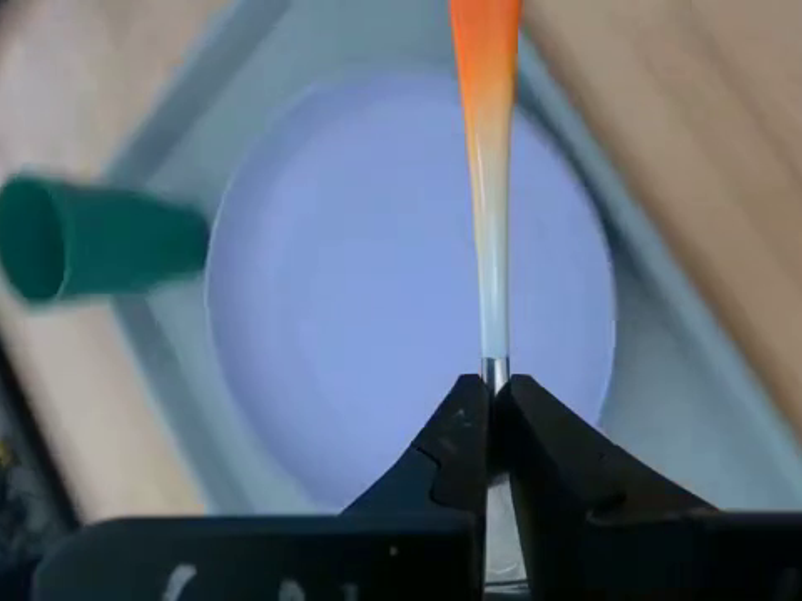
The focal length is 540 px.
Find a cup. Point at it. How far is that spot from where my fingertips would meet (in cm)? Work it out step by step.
Where the fingertips would meet: at (505, 401), depth ≈ 11.0 cm
Cup: at (89, 239), depth ≈ 29.5 cm
Forward = object depth − fingertip depth = 29.5 − 11.0 = 18.5 cm
Right of the fingertips ≈ -21.1 cm
Down from the fingertips ≈ -5.6 cm
Straight-line distance = √(forward² + right² + down²) = √(18.5² + (-21.1)² + (-5.6)²) = 28.6 cm
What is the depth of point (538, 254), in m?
0.26
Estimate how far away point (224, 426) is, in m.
0.40
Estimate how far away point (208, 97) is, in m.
0.36
